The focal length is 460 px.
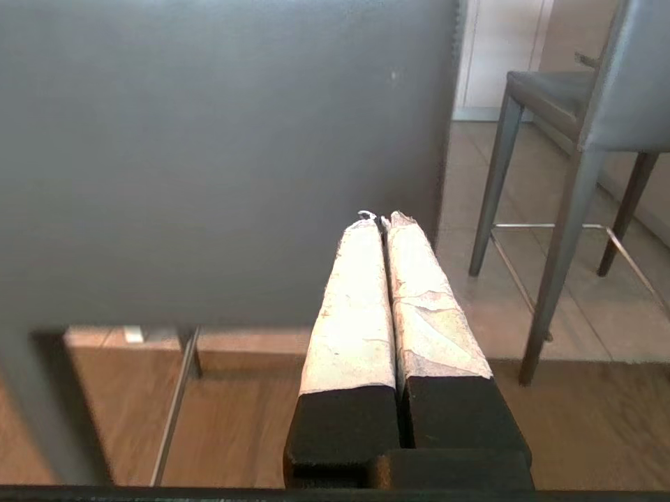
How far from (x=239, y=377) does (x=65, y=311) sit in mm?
706

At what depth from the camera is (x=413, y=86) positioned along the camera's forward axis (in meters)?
0.25

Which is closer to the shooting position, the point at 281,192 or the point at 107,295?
the point at 281,192

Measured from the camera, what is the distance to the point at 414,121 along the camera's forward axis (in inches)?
10.41

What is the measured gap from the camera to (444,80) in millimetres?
254

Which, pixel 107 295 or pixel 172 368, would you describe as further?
pixel 172 368

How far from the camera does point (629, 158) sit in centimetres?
160.3

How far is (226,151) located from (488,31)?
2459 millimetres

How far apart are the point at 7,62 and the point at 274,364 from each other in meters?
0.88

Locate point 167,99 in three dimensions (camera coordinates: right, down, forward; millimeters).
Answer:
(-94, -85, 256)

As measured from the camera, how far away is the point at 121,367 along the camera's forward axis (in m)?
1.04

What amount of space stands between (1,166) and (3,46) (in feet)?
0.25

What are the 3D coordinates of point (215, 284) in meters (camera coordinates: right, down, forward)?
(-0.087, 0.025, 0.333)

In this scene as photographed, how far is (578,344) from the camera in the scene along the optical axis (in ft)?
3.62

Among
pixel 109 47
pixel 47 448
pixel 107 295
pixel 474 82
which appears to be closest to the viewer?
pixel 109 47

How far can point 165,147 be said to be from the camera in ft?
0.89

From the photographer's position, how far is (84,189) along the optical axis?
0.29m

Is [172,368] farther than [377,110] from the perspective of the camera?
Yes

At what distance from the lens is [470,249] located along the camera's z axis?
57.67 inches

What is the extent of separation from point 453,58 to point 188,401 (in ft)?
2.97

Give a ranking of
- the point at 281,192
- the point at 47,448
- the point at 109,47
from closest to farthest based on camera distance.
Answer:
the point at 109,47 → the point at 281,192 → the point at 47,448

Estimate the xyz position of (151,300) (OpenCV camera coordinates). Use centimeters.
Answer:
(-13.8, 3.7, 34.2)

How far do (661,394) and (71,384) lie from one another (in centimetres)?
112.2
